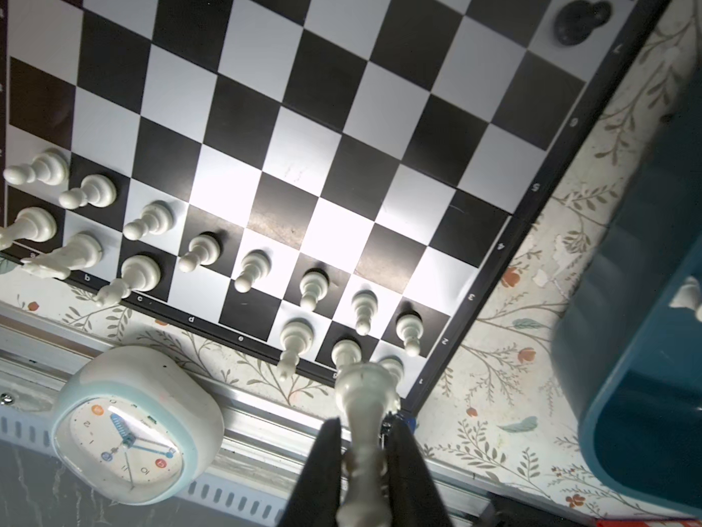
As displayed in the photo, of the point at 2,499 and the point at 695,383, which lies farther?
the point at 2,499

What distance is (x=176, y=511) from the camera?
1.030ft

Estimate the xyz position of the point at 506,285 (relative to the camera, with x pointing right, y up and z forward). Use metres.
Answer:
(0.096, -0.012, 0.205)

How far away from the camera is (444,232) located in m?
0.179

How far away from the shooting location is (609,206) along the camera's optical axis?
18.1 centimetres

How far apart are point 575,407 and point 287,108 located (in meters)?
0.202

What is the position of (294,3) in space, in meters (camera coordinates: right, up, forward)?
(-0.024, 0.107, 0.144)

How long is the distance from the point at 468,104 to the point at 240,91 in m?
0.108

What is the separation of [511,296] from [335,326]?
111 millimetres

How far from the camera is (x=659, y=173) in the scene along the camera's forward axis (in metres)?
0.151

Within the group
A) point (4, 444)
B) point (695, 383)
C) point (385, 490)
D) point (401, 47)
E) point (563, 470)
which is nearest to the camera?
point (385, 490)

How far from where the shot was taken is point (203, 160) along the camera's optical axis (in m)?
0.175

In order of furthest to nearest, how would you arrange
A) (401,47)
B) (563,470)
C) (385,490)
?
(563,470), (401,47), (385,490)

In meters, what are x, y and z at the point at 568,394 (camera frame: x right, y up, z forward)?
(0.119, -0.067, 0.182)

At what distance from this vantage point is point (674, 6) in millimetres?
143

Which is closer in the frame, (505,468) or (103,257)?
(103,257)

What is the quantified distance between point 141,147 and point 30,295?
147 mm

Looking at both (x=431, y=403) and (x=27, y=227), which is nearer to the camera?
(x=27, y=227)

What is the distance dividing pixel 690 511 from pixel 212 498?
32.7cm

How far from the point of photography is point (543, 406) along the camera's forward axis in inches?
9.42

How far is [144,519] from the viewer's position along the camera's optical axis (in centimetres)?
32.1

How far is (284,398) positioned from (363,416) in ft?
0.572

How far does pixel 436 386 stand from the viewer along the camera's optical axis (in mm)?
240
